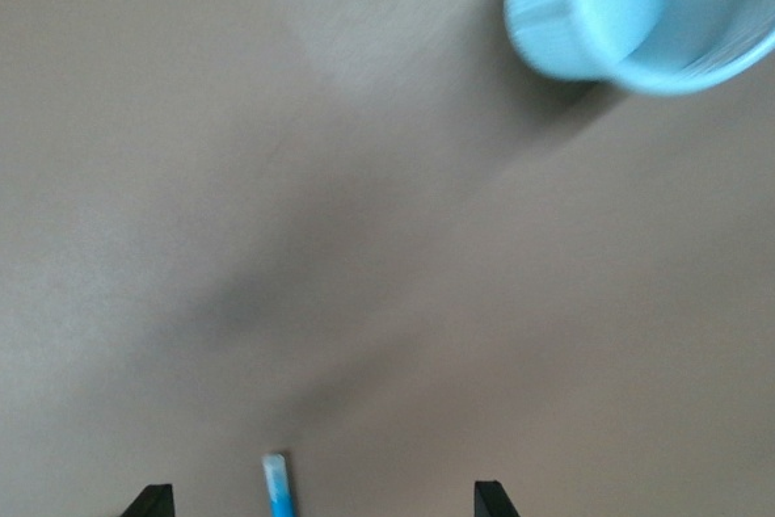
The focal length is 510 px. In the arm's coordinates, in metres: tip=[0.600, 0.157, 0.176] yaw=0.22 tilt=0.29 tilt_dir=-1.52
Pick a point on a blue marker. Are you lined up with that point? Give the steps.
Blue marker: at (272, 462)
Where the gripper would land: (352, 288)
Gap right in the picture ≈ -0.063 m
Gap up in the picture ≈ -0.141 m
Picture right, in the arm's axes = (cos(yaw), sin(yaw)) = (cos(0.22), sin(0.22)) = (0.976, 0.218)
Picture up, in the arm's axes = (-sin(yaw), cos(yaw)) = (-0.218, 0.976)
Move = gap right × picture right + gap up × picture up = -0.063 × (0.976, 0.218) + (-0.141) × (-0.218, 0.976) = (-0.031, -0.151) m
Target = tip + move = (0.600, 0.157) + (-0.031, -0.151) = (0.569, 0.006) m
Length of the move = √((-0.031)² + (-0.151)²) = 0.154 m
Lined up (within 0.02 m)? 0.154 ≥ 0.02, so no
